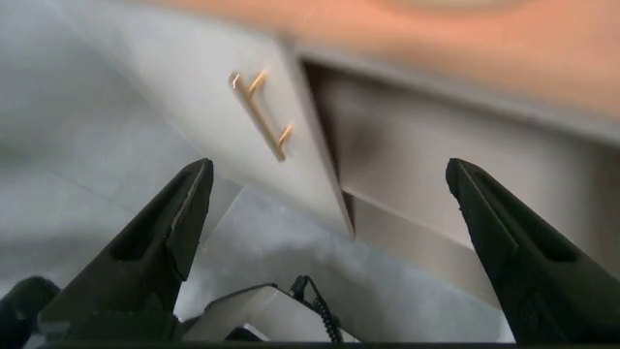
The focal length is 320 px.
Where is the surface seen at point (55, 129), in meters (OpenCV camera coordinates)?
(-0.405, -0.073, 0.509)

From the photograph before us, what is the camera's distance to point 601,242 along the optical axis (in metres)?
0.395

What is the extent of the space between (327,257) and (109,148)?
1.901 feet

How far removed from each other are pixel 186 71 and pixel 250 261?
25.75 inches

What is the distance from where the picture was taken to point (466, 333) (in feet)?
2.383

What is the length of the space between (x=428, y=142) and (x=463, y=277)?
34.0cm

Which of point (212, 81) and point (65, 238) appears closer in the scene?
point (212, 81)

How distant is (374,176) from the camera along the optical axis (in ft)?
1.668

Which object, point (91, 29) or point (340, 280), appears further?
point (340, 280)

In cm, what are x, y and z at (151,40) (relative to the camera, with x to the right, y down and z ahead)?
(-17.5, -15.0, 35.5)

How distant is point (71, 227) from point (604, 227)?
85.7 cm

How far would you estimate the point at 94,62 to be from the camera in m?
0.499

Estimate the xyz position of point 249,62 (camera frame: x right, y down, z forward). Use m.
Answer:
(-0.053, -0.101, 0.286)

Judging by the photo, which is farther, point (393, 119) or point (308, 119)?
point (393, 119)

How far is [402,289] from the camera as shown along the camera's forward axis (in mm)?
798

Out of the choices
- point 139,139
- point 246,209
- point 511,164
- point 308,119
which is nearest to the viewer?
point 308,119

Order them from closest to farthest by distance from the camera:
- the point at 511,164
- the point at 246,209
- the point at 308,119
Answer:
the point at 308,119 → the point at 511,164 → the point at 246,209

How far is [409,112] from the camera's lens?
543 mm

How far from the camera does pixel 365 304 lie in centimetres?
80.1

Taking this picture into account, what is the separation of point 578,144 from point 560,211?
107 mm

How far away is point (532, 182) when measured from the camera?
44.6 cm

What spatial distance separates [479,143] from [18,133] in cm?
69.5

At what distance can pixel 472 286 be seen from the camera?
0.662 m
